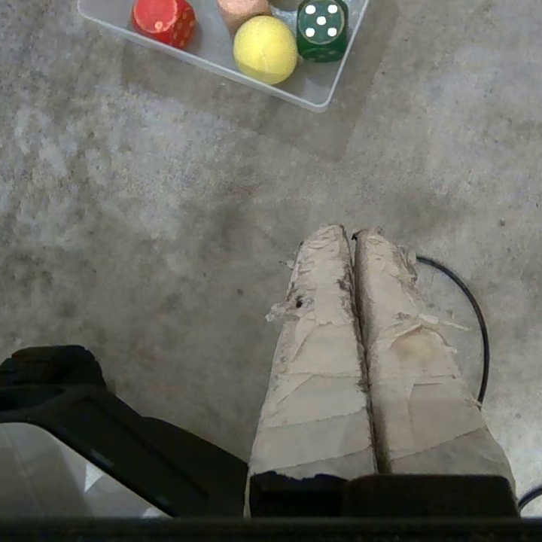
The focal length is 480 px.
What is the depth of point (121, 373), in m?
0.586
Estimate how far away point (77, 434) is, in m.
0.335
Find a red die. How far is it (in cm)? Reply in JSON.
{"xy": [154, 21], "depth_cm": 48.8}
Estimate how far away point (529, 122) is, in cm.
51.5
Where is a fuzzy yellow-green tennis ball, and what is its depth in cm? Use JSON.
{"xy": [265, 46], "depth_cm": 47.1}
